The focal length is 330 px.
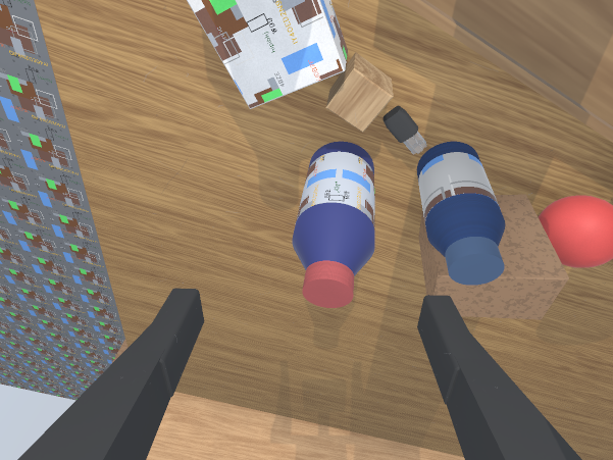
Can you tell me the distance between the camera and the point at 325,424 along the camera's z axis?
0.832m

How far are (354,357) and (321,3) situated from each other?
0.494m

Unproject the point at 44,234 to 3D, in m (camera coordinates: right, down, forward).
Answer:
(-1.167, 0.017, 1.501)

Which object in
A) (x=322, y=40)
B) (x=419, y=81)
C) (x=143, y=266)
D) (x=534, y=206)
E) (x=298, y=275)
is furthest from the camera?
(x=143, y=266)

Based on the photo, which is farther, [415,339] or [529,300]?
[415,339]

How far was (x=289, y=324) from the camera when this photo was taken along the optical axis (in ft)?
1.597

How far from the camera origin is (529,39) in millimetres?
190

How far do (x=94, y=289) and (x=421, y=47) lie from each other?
2.052 metres

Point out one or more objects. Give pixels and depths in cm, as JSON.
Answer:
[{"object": "box", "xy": [269, 33], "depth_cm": 17.7}, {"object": "bottle", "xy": [336, 222], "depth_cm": 19.9}, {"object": "plug", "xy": [404, 130], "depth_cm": 23.3}, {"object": "ball", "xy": [584, 231], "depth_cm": 23.0}, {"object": "cube", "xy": [360, 93], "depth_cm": 20.0}]

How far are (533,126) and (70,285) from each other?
2.158 metres

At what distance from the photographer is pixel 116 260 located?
0.427 m

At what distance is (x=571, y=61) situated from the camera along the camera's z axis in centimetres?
19.5

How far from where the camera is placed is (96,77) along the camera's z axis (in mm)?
250

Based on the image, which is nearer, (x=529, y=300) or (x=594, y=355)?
(x=529, y=300)

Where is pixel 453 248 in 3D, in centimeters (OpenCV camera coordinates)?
(8.7, 1.1, 19.4)

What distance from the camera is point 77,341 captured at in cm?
239.0

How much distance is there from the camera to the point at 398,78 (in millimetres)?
219

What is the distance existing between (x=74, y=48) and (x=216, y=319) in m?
0.379
